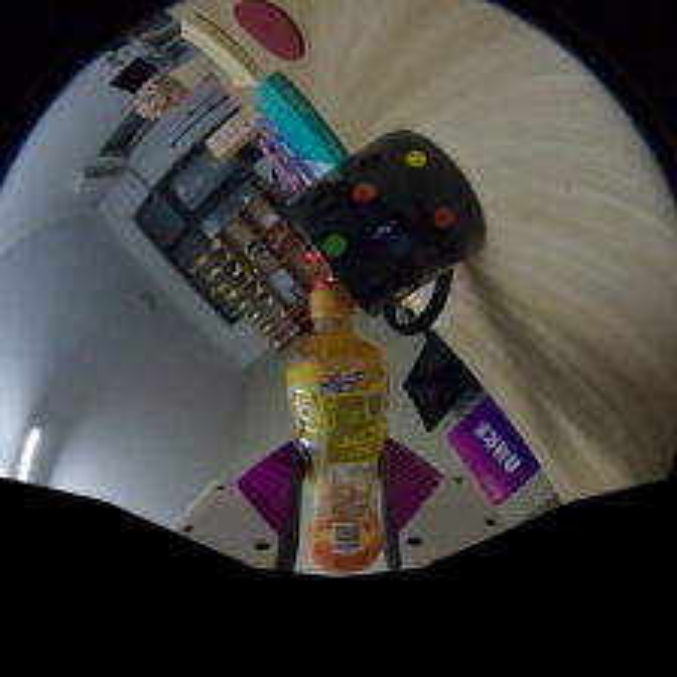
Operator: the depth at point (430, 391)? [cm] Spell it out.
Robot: One hundred thirty-eight centimetres.
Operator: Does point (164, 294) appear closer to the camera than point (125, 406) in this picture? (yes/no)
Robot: No.
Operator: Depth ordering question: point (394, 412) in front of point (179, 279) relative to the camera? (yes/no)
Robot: Yes.
